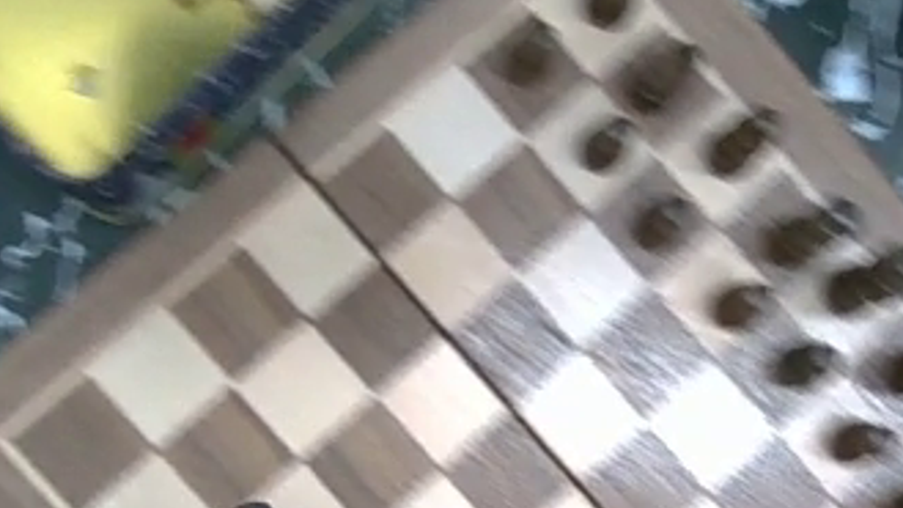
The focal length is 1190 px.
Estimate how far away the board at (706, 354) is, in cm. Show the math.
Real size ≈ 14.0 cm
Edge pixels: (569, 469), (898, 195)
Apparent size = sqrt((898 - 569)^2 + (469 - 195)^2) = 428 px
Depth = focal length * real size / apparent size = 1190 * 14.0 / 428 = 38.9 cm
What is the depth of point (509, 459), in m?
0.369
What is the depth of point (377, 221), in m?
0.366
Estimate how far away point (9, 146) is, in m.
0.375
